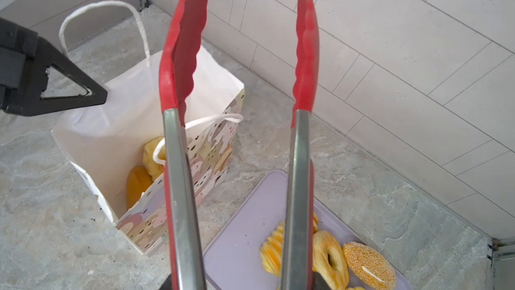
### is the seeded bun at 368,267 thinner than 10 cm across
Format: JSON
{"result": true}

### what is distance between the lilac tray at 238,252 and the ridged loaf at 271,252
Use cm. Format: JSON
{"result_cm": 6.6}

